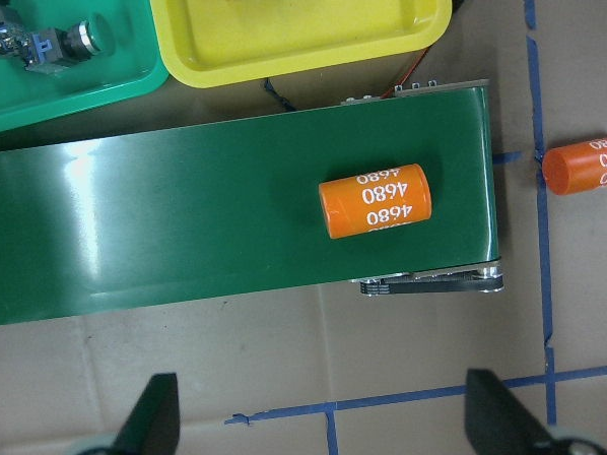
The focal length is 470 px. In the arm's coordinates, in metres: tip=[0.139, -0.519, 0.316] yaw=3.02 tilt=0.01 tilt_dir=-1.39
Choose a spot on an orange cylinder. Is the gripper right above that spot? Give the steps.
Orange cylinder: pixel (387, 198)
Where the gripper would land: (300, 256)
Error right in the image ≈ 0.068 m
Error up in the image ≈ 0.051 m
Image right, in the arm's axes = (cos(yaw), sin(yaw)) = (cos(3.02), sin(3.02)) = (-0.993, 0.121)
Image up, in the arm's axes = (-sin(yaw), cos(yaw)) = (-0.121, -0.993)
Move = error right * image right + error up * image up = 0.068 * (-0.993, 0.121) + 0.051 * (-0.121, -0.993) = (-0.074, -0.042) m
Target = tip + move = (0.139, -0.519) + (-0.074, -0.042) = (0.065, -0.561) m
Distance to move = sqrt((-0.074)^2 + (-0.042)^2) = 0.085 m
Lined up (within 0.02 m)? 0.085 >= 0.02, so no
